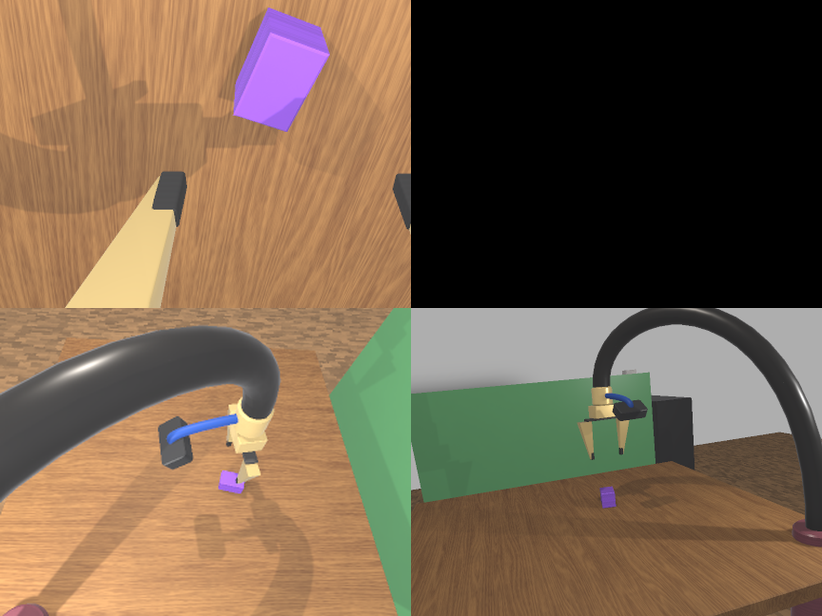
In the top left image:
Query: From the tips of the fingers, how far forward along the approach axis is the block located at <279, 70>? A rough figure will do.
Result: 9 cm
